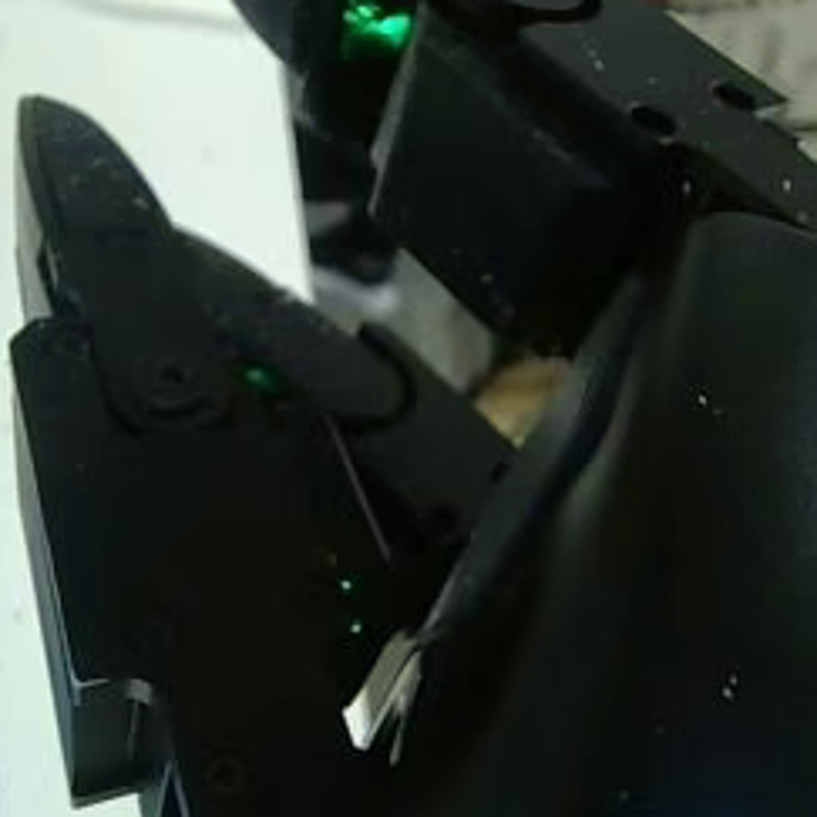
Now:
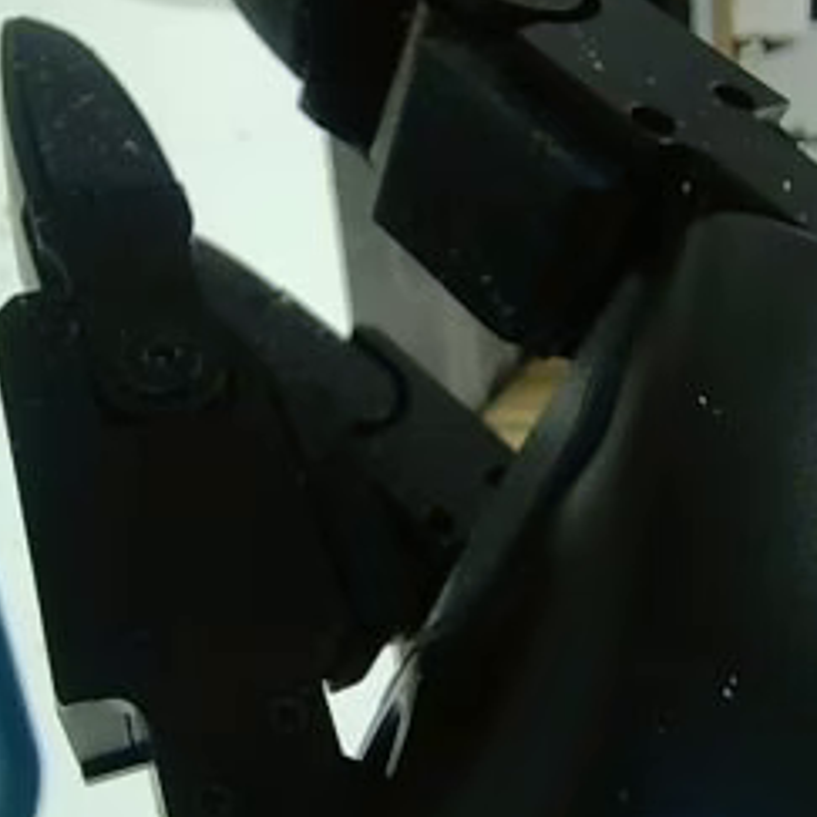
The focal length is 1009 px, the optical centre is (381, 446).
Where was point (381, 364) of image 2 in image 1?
on the gripper
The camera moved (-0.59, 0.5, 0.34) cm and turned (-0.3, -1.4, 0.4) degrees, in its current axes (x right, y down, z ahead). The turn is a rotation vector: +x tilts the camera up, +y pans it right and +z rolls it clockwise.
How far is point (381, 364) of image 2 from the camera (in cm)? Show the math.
In image 1: it moves with the camera, so can't triangulate
Depth by eye ≈ 9.8 cm
